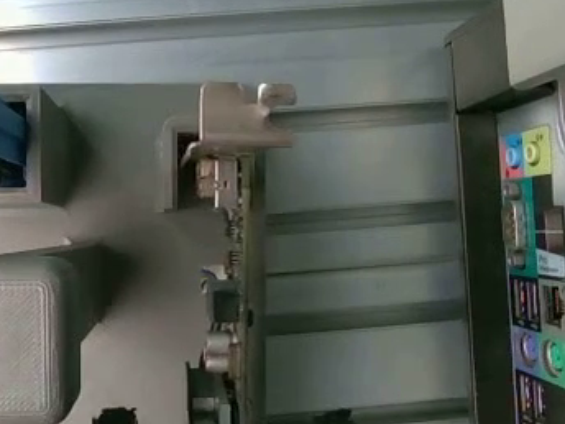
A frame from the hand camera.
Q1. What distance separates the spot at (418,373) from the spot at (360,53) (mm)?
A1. 129 mm.

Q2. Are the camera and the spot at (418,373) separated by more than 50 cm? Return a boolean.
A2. False

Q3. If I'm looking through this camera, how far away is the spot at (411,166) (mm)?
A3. 266 mm.

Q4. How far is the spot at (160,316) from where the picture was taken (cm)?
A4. 24.6 cm.

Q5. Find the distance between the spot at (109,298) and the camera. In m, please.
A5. 0.243 m.

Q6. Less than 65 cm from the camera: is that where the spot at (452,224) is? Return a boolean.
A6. True

